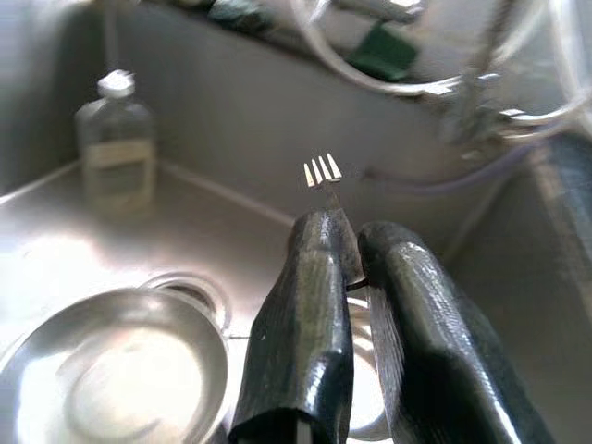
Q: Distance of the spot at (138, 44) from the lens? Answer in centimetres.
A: It's roughly 43.0 cm from the lens.
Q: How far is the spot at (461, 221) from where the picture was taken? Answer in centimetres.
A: 39.4 cm, roughly.
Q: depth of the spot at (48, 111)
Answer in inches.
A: Looks like 16.5 in.
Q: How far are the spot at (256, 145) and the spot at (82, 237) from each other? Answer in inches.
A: I get 8.8 in.
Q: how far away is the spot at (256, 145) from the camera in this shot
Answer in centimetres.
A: It's roughly 44.6 cm from the lens.
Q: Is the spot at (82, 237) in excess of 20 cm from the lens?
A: yes
